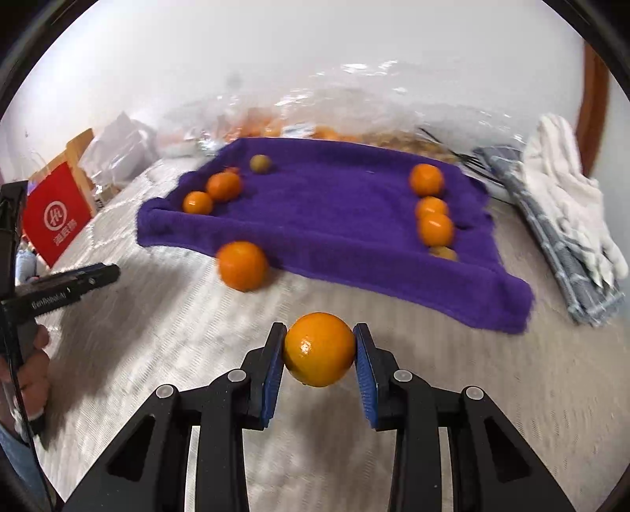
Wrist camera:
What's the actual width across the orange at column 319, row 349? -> That'd be about 3.3 cm.
